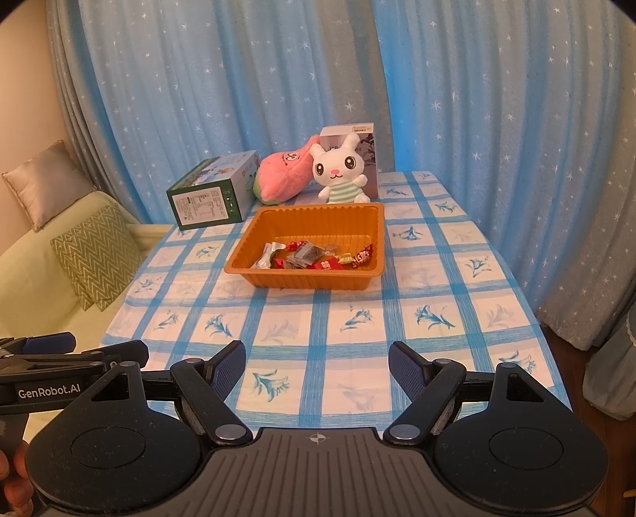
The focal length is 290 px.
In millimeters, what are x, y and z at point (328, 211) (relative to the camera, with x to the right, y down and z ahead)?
(24, -135, 618)

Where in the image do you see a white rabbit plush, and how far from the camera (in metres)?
(342, 173), 0.655 metres

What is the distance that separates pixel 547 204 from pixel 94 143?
82.11 inches

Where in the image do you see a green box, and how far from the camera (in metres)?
[210, 193], 0.724 metres

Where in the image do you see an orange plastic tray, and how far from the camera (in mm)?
(379,235), 518 mm

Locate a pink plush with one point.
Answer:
(282, 175)

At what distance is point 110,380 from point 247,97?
1.099 meters

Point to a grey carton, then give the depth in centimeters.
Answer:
(368, 159), 69.8 centimeters

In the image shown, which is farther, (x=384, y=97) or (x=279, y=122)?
(x=279, y=122)

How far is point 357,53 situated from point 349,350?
0.776 meters

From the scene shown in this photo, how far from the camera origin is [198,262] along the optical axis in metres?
0.658

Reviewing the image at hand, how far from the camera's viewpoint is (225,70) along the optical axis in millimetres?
837

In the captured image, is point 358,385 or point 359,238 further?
point 359,238

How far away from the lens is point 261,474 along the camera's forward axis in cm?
4.5

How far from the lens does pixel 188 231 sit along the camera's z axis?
787 mm

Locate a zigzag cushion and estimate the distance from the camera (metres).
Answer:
(97, 259), 1.096 metres

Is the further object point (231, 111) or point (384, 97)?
point (231, 111)

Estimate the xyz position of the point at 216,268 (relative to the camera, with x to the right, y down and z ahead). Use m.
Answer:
(-0.221, -0.015, 0.629)

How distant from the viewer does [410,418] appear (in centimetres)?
6.1

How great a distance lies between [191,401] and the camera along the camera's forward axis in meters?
0.066

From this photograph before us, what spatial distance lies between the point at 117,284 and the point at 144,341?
3.065ft

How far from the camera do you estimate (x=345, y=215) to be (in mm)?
616

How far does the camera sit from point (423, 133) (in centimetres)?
82.7
